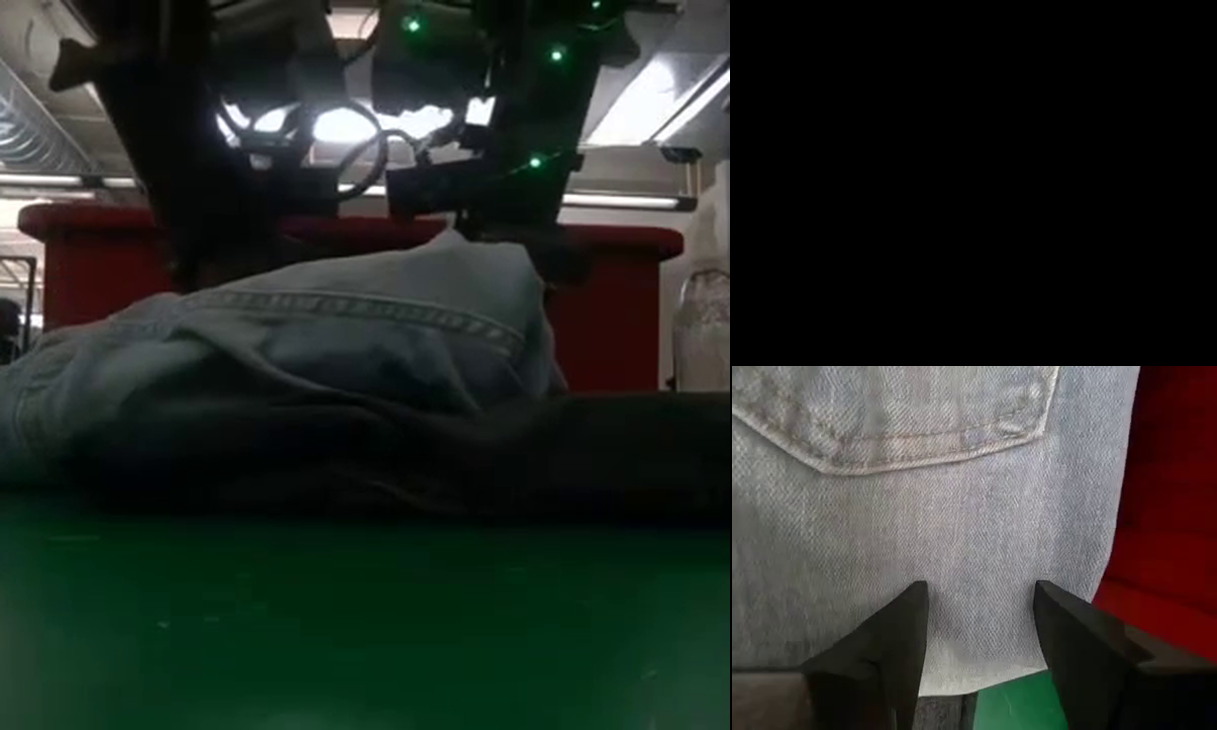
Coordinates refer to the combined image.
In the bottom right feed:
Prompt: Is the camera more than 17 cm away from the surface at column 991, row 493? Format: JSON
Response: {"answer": false}

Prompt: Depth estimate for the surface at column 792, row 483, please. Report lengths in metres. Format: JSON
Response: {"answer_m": 0.084}

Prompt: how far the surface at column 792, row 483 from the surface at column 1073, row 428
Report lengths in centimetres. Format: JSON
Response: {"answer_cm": 9.2}

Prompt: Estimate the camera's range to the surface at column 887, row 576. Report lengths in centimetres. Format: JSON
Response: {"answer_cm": 10.2}

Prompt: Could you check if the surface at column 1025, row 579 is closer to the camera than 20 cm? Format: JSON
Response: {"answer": true}

